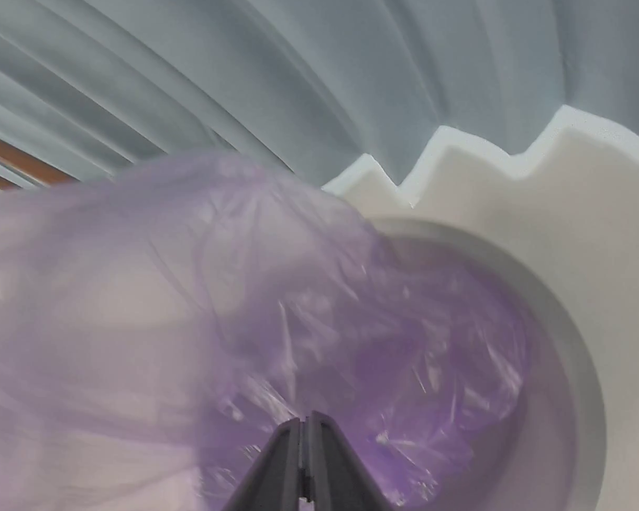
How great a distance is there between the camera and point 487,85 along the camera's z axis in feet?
0.929

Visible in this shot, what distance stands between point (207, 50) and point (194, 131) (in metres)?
0.237

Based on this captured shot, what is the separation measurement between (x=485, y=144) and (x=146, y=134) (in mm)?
654

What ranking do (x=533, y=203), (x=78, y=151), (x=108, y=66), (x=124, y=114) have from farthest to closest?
(x=78, y=151) > (x=124, y=114) > (x=108, y=66) > (x=533, y=203)

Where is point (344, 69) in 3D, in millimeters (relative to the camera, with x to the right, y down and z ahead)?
(32, -228, 301)

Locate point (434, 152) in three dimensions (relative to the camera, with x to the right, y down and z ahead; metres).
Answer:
(0.208, -0.188, 0.460)

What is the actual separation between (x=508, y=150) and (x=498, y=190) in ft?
0.206

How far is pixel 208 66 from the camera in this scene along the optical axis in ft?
1.135

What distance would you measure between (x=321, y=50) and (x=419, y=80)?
18.7 centimetres

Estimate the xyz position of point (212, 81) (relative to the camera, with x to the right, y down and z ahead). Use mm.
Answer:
(-161, -272, 367)

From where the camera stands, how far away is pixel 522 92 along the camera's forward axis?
266 mm

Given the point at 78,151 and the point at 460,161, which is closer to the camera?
the point at 460,161

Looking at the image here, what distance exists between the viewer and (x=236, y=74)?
1.202ft

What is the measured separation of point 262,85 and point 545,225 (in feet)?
1.496

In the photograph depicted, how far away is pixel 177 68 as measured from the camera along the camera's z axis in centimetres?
34.0

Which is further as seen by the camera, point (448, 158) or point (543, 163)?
point (448, 158)

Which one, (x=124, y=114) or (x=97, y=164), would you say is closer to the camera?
(x=124, y=114)

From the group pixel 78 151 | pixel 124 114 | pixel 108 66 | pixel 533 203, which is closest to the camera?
pixel 533 203

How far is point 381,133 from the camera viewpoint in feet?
1.213

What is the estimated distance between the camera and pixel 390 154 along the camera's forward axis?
399mm

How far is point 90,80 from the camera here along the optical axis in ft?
1.257

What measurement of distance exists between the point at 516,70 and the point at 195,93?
452 millimetres

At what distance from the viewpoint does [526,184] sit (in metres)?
0.338
